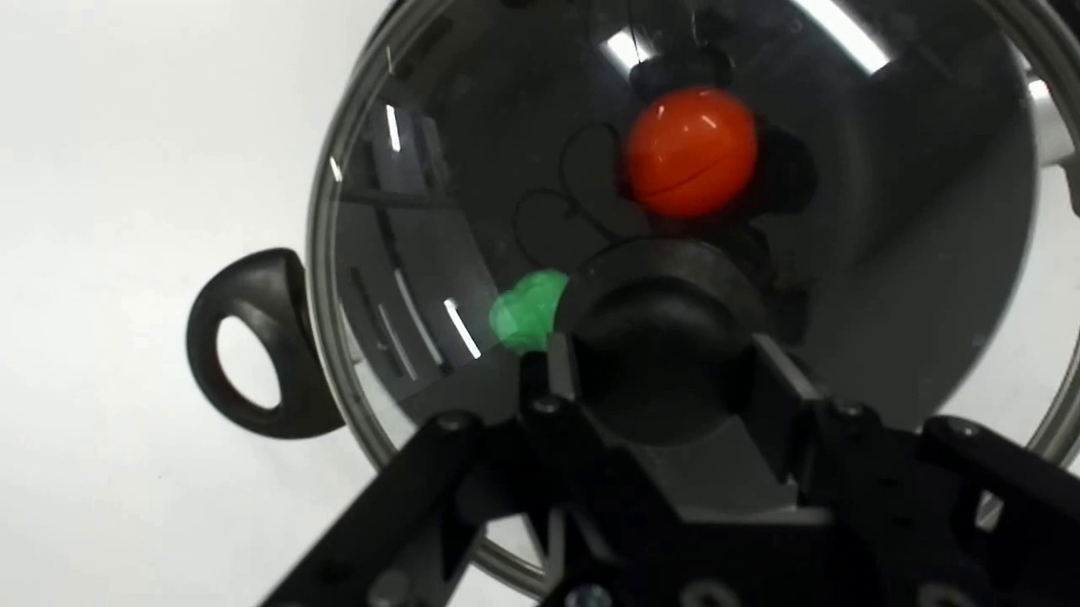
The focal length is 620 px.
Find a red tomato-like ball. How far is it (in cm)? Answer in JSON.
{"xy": [692, 146], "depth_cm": 27.1}
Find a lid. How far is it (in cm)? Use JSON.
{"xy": [650, 120], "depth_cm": 27.8}
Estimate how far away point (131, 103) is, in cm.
34.9
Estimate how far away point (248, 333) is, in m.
0.379
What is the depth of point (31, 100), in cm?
35.5
